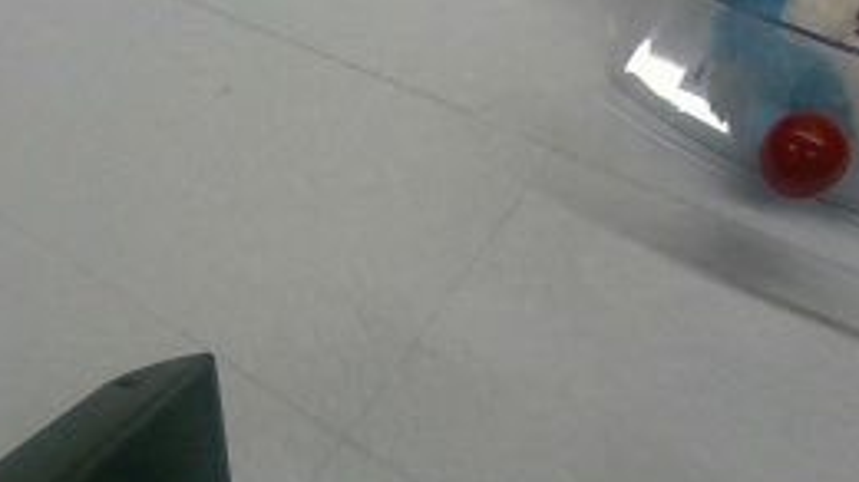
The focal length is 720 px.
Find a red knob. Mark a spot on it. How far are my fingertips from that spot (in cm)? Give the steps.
Where the fingertips would meet: at (567, 378), depth ≈ 11.2 cm
Red knob: at (804, 153), depth ≈ 13.8 cm
Forward = object depth - fingertip depth = 13.8 - 11.2 = 2.6 cm
Right of the fingertips ≈ 4.8 cm
Down from the fingertips ≈ -4.2 cm
Straight-line distance = √(forward² + right² + down²) = √(2.6² + 4.8² + (-4.2)²) = 6.9 cm
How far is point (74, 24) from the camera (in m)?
0.235
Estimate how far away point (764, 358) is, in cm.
15.8
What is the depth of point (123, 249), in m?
0.192
